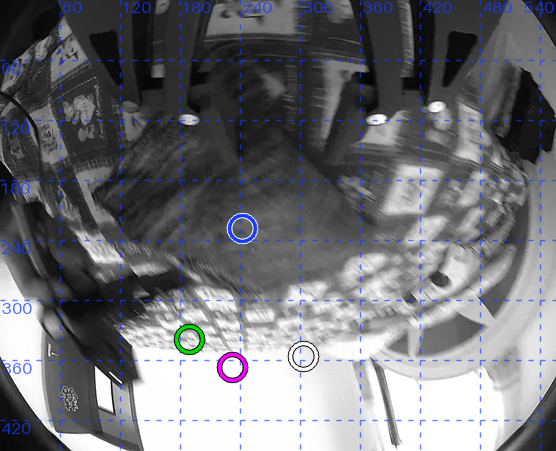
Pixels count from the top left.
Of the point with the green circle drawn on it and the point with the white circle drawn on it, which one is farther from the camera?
the point with the white circle drawn on it

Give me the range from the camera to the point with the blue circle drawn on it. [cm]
~18.6 centimeters

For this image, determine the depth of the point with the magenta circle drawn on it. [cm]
~175.1 centimeters

